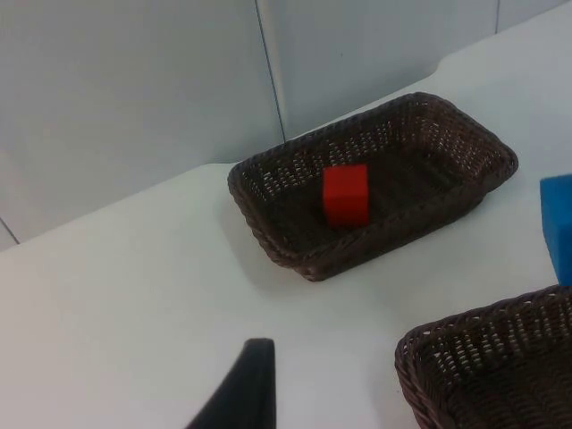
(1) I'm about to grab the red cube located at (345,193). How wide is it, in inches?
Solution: 2.0
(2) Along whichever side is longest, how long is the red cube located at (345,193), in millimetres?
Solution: 73
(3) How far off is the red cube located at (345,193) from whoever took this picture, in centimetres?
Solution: 59.8
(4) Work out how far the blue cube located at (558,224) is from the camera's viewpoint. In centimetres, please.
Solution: 33.0
